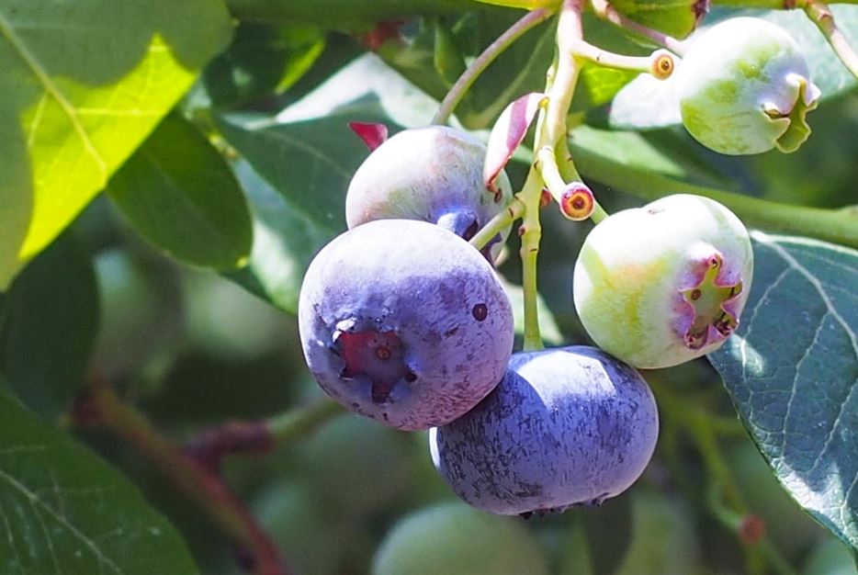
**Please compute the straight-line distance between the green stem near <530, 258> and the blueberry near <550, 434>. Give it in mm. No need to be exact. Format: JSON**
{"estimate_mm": 13}

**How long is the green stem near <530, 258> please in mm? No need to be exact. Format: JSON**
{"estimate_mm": 13}

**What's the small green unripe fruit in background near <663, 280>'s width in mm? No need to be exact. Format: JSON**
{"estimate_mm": 13}

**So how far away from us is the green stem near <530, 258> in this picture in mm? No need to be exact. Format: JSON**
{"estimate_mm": 140}

